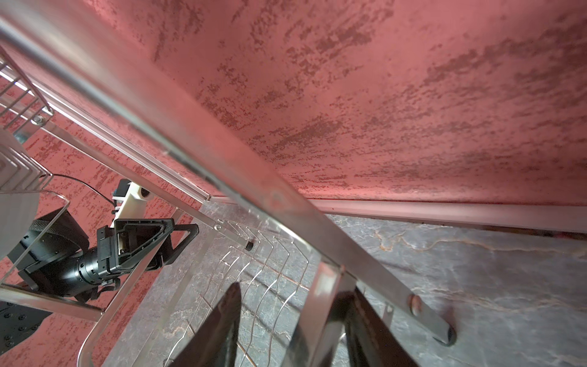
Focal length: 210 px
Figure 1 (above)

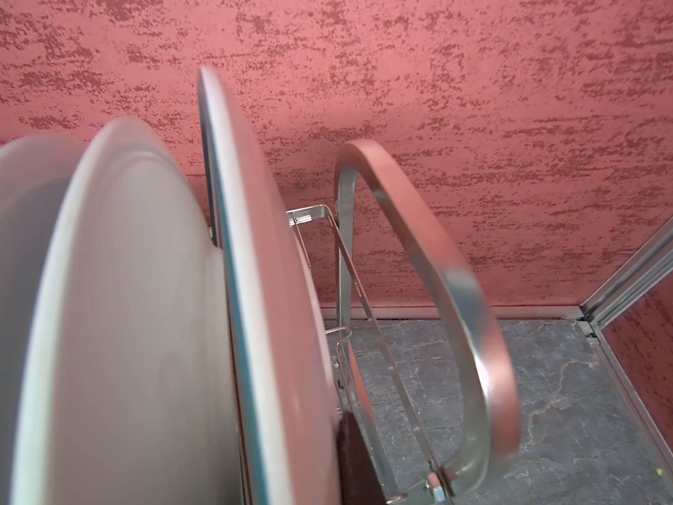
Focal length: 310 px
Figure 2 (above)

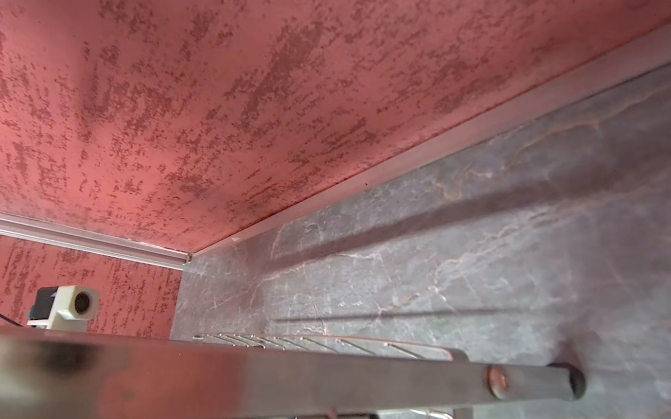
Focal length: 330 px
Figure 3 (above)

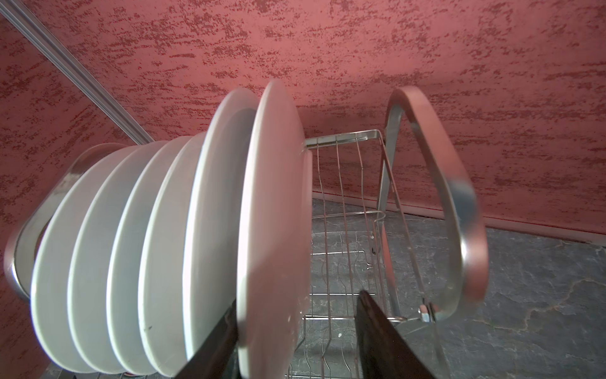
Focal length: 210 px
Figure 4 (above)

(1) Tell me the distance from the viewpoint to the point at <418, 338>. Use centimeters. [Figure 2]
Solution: 54.0
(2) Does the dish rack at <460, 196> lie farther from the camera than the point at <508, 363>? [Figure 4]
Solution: no
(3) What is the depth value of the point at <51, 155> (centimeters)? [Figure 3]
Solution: 34.0
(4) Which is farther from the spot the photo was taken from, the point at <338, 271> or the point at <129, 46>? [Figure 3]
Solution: point at <338, 271>
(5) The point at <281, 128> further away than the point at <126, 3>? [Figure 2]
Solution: yes
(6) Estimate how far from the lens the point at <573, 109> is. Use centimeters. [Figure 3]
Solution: 19.3
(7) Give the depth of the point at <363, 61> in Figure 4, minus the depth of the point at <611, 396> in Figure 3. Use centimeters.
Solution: 16.6
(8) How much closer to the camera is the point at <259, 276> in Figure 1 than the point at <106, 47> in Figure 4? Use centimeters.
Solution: 11.4
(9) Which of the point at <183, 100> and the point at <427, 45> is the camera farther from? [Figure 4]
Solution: point at <183, 100>
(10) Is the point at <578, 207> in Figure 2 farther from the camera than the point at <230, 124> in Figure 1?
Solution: yes
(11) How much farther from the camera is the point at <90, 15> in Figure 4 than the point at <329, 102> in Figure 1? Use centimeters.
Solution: 22.3
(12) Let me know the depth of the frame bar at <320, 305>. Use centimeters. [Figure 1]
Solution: 8.1
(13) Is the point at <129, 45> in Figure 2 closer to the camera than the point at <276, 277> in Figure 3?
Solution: yes
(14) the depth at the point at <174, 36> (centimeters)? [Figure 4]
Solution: 37.7
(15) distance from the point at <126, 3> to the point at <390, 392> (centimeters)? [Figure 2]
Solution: 51.6
